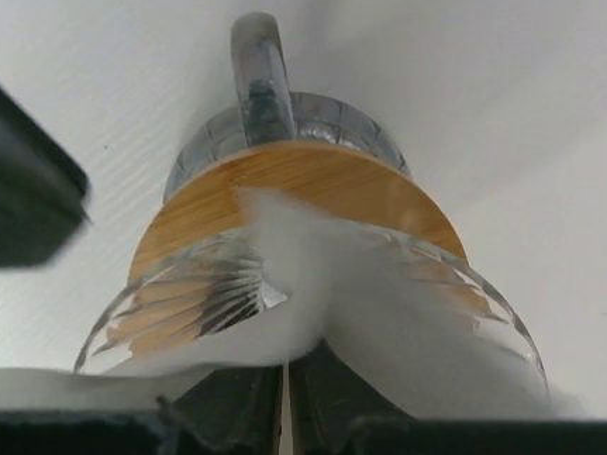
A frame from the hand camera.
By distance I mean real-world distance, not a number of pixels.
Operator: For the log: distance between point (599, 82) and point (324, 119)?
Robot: Roughly 123 mm.
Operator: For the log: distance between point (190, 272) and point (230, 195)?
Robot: Roughly 26 mm.
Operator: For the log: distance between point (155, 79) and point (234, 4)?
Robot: Roughly 45 mm.
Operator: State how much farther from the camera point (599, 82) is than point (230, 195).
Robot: Approximately 101 mm.
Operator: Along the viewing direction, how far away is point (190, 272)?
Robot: Roughly 129 mm from the viewpoint.
